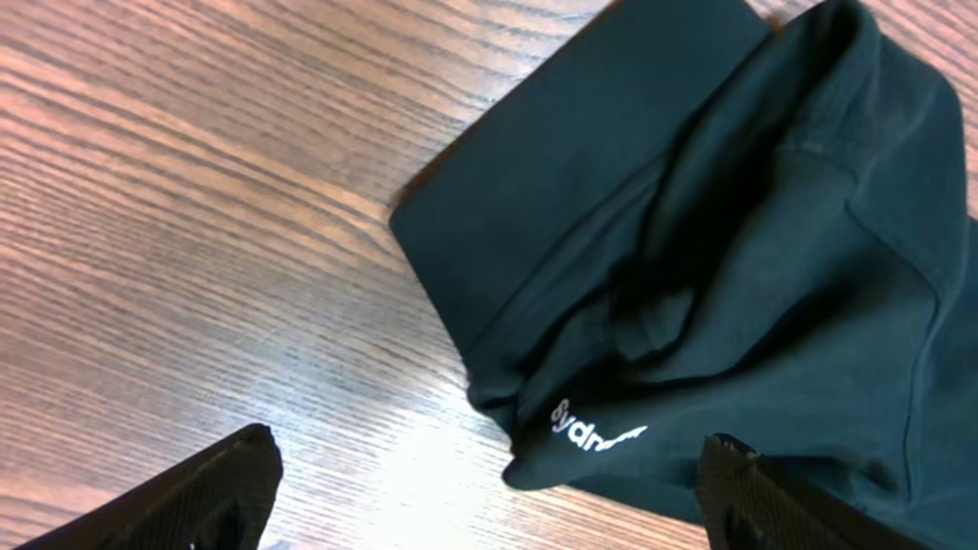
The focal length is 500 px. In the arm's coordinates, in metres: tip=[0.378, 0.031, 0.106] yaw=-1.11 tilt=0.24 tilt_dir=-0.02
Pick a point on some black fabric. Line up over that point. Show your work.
Black fabric: at (688, 234)
Spot straight below the gripper: (457, 293)
Error right in the picture ≈ 0.093 m
Error up in the picture ≈ 0.024 m
Picture right, in the arm's axes = (cos(yaw), sin(yaw)) = (cos(-1.11), sin(-1.11)) = (0.445, -0.896)
Picture up, in the arm's axes = (-sin(yaw), cos(yaw)) = (0.896, 0.445)
Move = error right × picture right + error up × picture up = 0.093 × (0.445, -0.896) + 0.024 × (0.896, 0.445) = (0.063, -0.073) m
Goal = tip + move = (0.378, 0.031) + (0.063, -0.073) = (0.441, -0.042) m
Distance to move = √(0.063² + (-0.073)²) = 0.096 m
Lined up already (within 0.02 m)? 0.096 ≥ 0.02, so no
